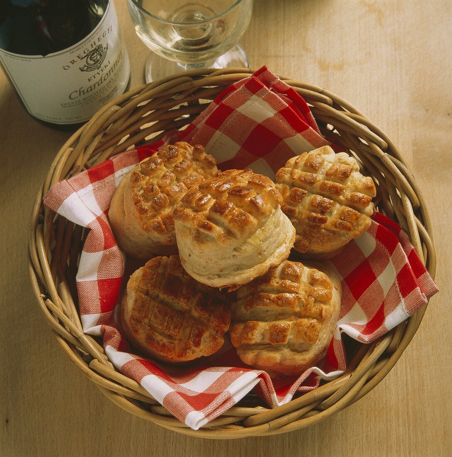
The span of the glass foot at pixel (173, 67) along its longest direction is 77 mm.
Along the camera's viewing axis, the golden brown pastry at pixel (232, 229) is 422 mm out.
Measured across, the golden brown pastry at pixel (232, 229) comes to 64 mm.
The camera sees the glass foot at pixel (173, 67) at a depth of 601 mm.
